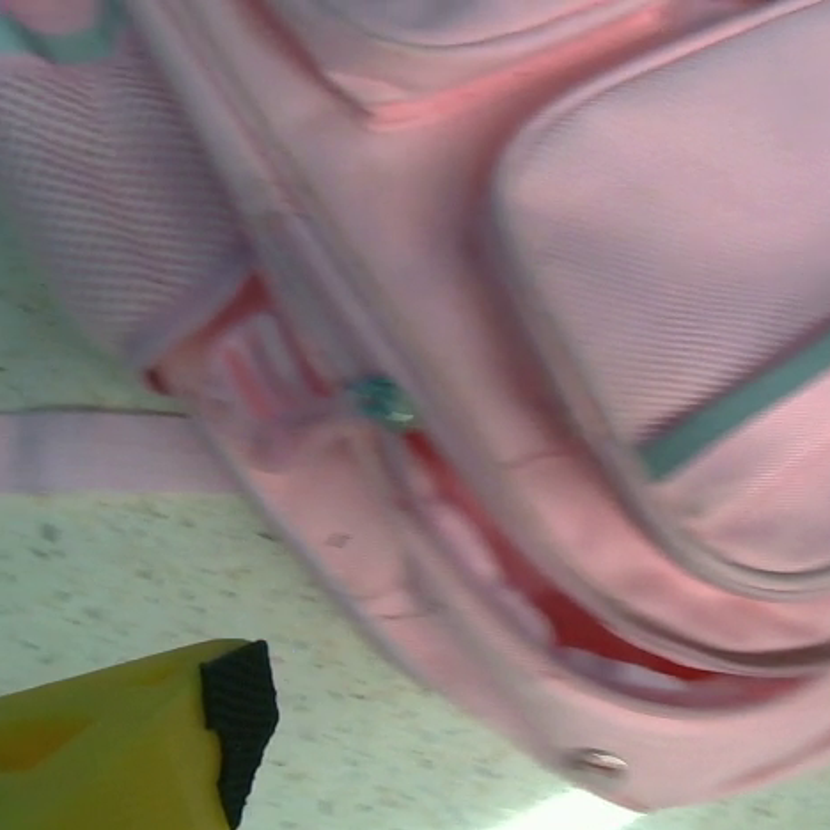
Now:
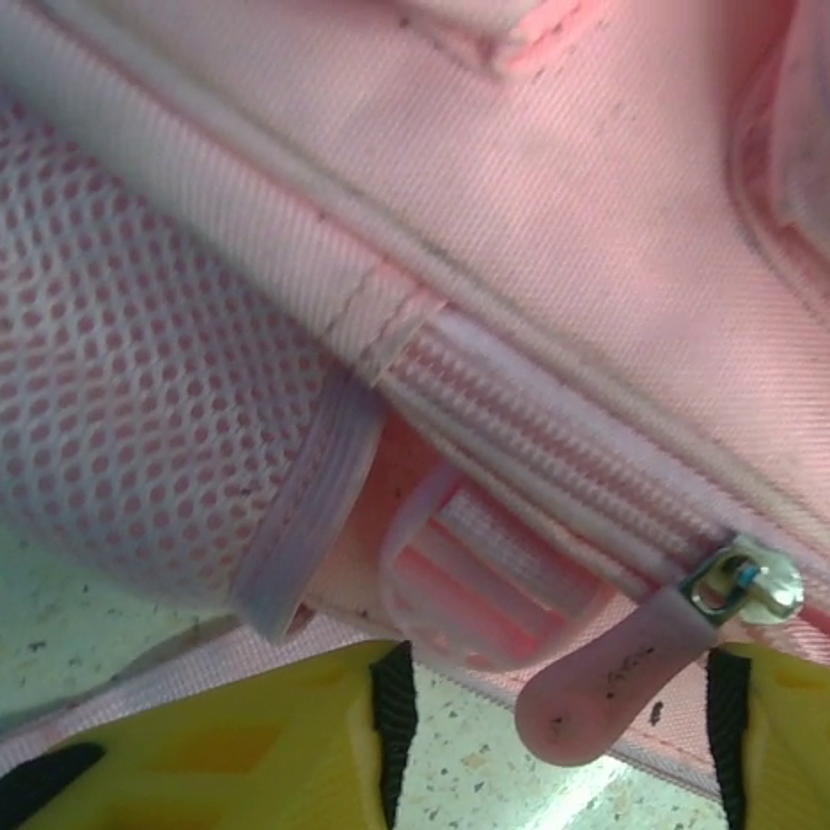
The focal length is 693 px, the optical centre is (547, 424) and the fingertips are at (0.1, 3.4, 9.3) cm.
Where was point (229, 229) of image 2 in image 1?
[215, 142]
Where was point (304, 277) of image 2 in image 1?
[239, 174]
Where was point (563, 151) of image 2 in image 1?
[378, 172]
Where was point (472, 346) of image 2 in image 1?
[298, 229]
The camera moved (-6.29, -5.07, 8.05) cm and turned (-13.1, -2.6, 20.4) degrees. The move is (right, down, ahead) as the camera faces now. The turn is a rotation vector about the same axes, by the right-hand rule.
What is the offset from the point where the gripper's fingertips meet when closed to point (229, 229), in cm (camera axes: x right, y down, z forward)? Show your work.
Match in image 1: (215, 142)
Lens distortion: small
Without the rotation = (215, 142) rotated by (13.1, 2.6, -20.4) degrees = (108, 97)
Shift in y = 97 − 229 = -132 px
Pixels from centre = 97 − 424 = -327 px
Depth = (focal length × move down − pixels from centre × move ahead) / shift = (693 × (-5.07) − (-327) × 8.05) / (-132) = (-3513.51 − (-2632.35)) / (-132) = -881.16 / (-132) = 6.7 cm
Right of the camera = (x − centre x) × depth / focal length = (229 − 547) × 6.7 / 693 = -3.1 cm
Down from the camera = (y − centre y) × depth / focal length = (229 − 424) × 6.7 / 693 = -1.9 cm
From the fingertips = (right, down, depth) − fingertips = (-3.1, -1.9, 6.7) − (0.1, 3.4, 9.3) = (-3.2, -5.3, -2.6) cm
Is that point where the fingertips would close? no
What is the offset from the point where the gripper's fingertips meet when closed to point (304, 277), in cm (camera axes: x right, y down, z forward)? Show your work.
Match in image 1: (239, 174)
Lens distortion: small
Without the rotation = (239, 174) rotated by (13.1, 2.6, -20.4) degrees = (147, 122)
Shift in x = 147 − 304 = -157 px
Pixels from centre = 147 − 547 = -400 px
Depth = (focal length × move right − pixels from centre × move ahead) / shift = (693 × (-6.29) − (-400) × 8.05) / (-157) = (-4358.97 − (-3220)) / (-157) = -1138.97 / (-157) = 7.3 cm
Right of the camera = (x − centre x) × depth / focal length = (304 − 547) × 7.3 / 693 = -2.6 cm
Down from the camera = (y − centre y) × depth / focal length = (277 − 424) × 7.3 / 693 = -1.5 cm
From the fingertips = (right, down, depth) − fingertips = (-2.6, -1.5, 7.3) − (0.1, 3.4, 9.3) = (-2.7, -4.9, -2.0) cm
Is that point where the fingertips would close? no
